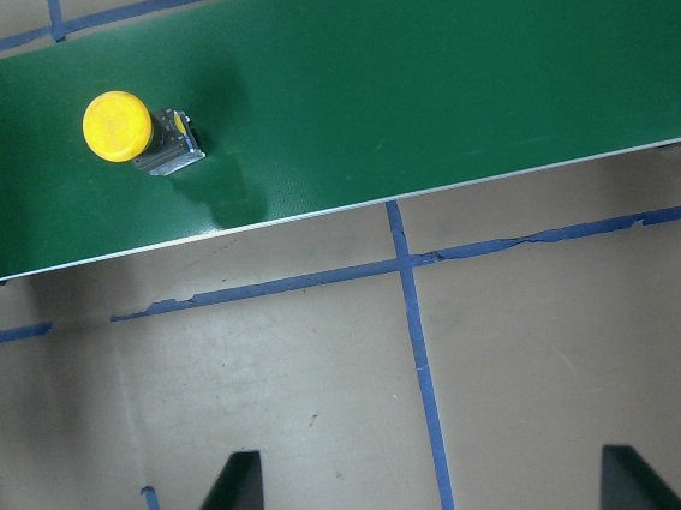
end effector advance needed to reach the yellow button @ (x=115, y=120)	16 cm
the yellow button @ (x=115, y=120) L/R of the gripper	left
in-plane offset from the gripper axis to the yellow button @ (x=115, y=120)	16 cm left / 12 cm up
